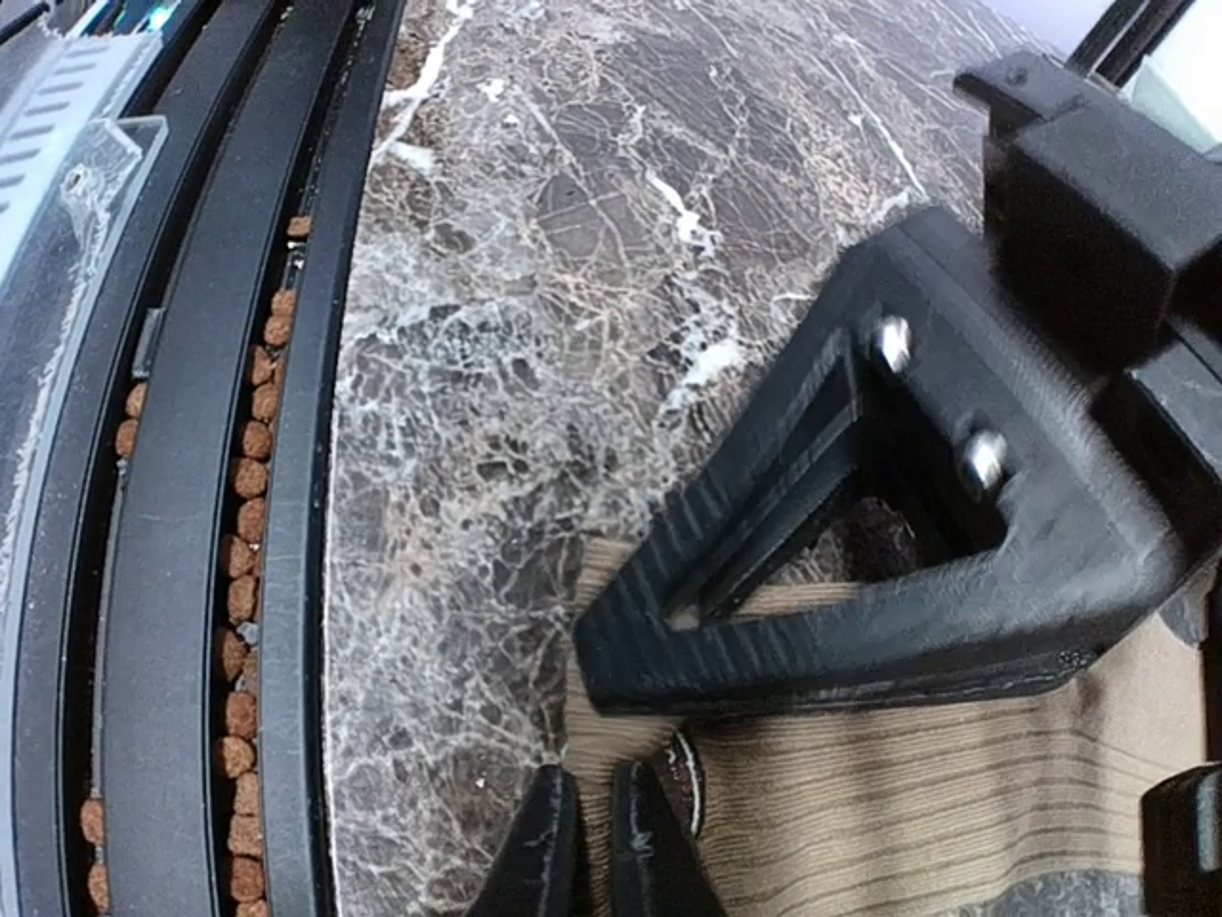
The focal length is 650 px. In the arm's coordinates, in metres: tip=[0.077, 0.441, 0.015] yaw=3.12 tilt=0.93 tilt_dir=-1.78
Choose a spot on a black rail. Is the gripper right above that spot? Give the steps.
Black rail: pixel (159, 696)
Spot straight below the gripper: (589, 791)
Gap right in the image ≈ -0.074 m
Gap up in the image ≈ 0.009 m
Image right, in the arm's axes = (cos(yaw), sin(yaw)) = (cos(3.12), sin(3.12)) = (-1.000, 0.022)
Image up, in the arm's axes = (-sin(yaw), cos(yaw)) = (-0.022, -1.000)
Move = gap right × image right + gap up × image up = -0.074 × (-1.000, 0.022) + 0.009 × (-0.022, -1.000) = (0.074, -0.011) m
Goal = tip + move = (0.077, 0.441) + (0.074, -0.011) = (0.151, 0.430) m
Length of the move = √(0.074² + (-0.011)²) = 0.075 m
Lined up (within 0.02 m)? 0.075 ≥ 0.02, so no
